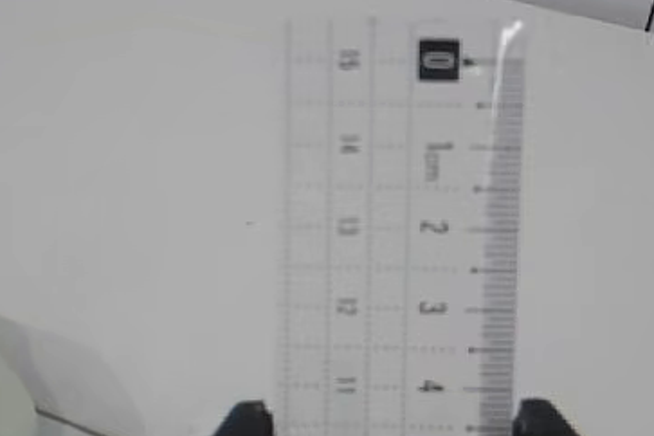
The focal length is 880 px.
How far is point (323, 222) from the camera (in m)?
0.113
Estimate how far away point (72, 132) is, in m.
0.613
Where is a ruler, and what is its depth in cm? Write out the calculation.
Pixel: (404, 112)
Endpoints: (280, 360), (512, 365)
Apparent size = √((512 − 280)² + (365 − 360)²) = 232 px
Real size ≈ 3.1 cm
Depth = focal length × real size ÷ apparent size = 880 × 3.1 ÷ 232 = 11.8 cm
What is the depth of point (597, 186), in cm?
60.0
